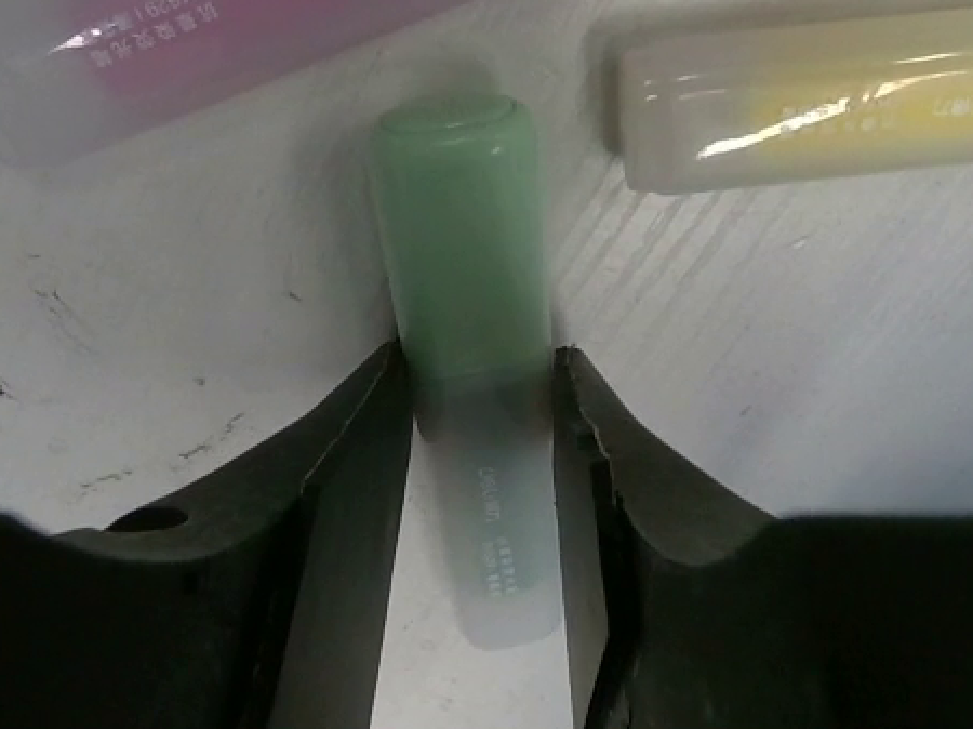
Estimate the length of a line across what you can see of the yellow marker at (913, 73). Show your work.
Physical size: about 2.2 cm
Endpoints: (908, 14), (923, 165)
Size in pixels = sqrt((923 - 908)^2 + (165 - 14)^2) = 152 px
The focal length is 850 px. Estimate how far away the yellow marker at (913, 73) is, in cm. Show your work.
Distance = focal length * physical size / size in pixels = 850 * 2.2 / 152 = 12.3 cm
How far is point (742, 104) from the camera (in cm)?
11.8
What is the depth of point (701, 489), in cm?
8.1
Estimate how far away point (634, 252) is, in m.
0.14
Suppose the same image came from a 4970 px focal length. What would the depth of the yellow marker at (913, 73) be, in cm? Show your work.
Distance = focal length * physical size / size in pixels = 4970 * 2.2 / 152 = 71.9 cm
